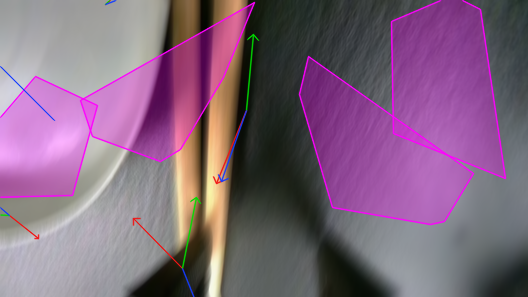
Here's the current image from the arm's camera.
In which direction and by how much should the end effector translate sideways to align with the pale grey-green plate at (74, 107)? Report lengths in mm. 57 mm to the left
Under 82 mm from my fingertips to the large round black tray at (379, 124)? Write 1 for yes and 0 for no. 1
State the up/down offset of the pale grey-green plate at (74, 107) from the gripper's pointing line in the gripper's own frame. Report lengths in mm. 49 mm up
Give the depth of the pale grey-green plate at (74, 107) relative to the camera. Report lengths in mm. 80 mm
